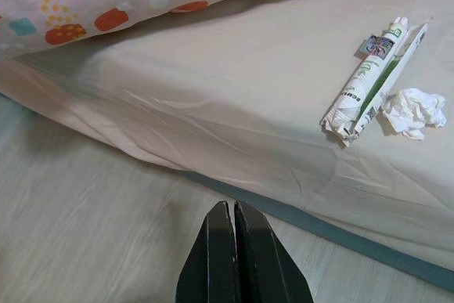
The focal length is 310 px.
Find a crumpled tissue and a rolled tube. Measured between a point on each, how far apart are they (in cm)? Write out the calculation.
Crumpled tissue: at (416, 111), depth ≈ 26.3 cm
Rolled tube: at (368, 84), depth ≈ 27.7 cm
Gap across the image ≈ 4.2 cm
Depth gap = 27.7 - 26.3 = 1.4 cm
Total distance = sqrt(gap across the image^2 + depth gap^2) = sqrt(4.2^2 + 1.4^2) = 4.4 cm
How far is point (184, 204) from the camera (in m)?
0.71
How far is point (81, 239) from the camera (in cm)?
70.3
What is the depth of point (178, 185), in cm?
72.5
